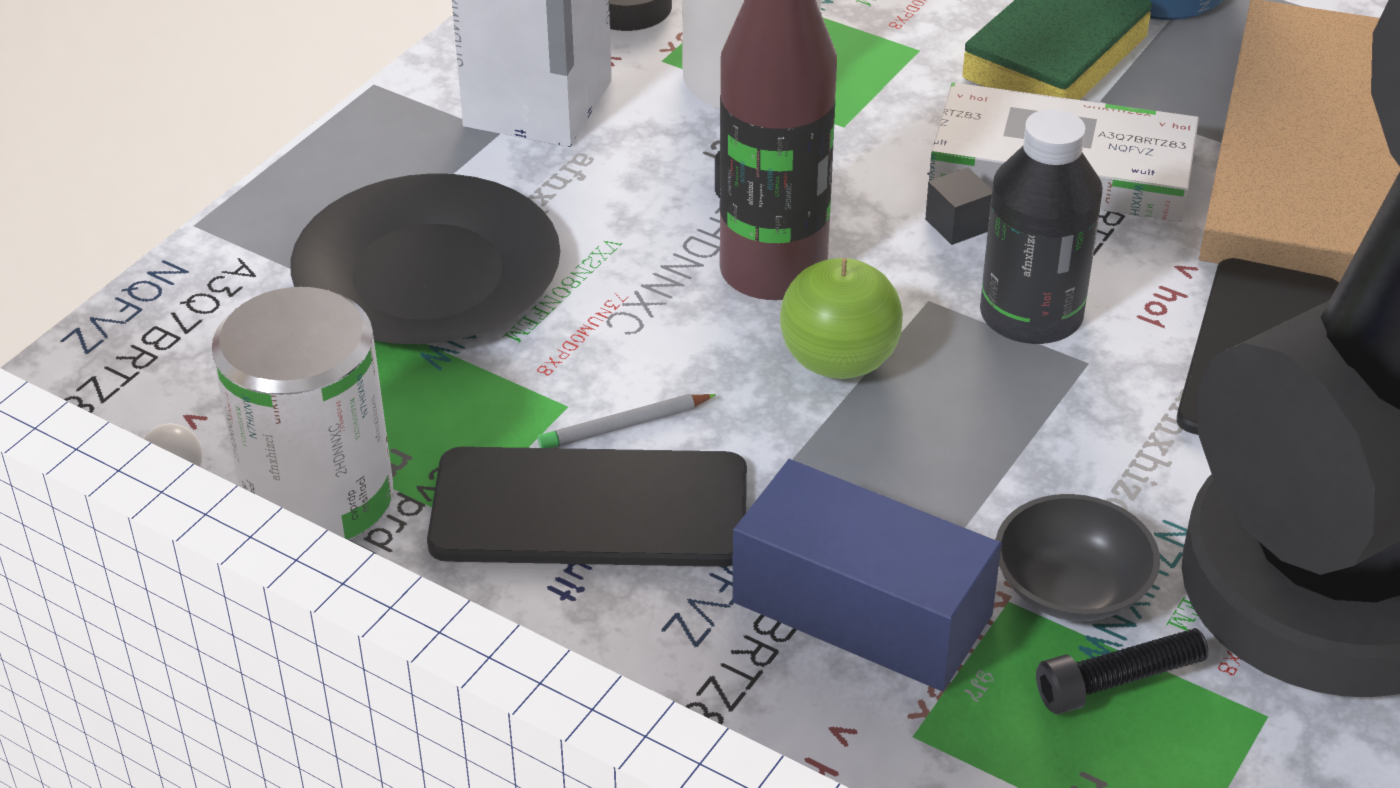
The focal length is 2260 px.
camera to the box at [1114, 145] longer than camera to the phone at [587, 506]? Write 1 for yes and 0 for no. 1
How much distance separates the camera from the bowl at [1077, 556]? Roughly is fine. ~108 centimetres
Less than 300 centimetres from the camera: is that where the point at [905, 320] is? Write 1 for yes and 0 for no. 1
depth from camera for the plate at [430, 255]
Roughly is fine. ~125 centimetres
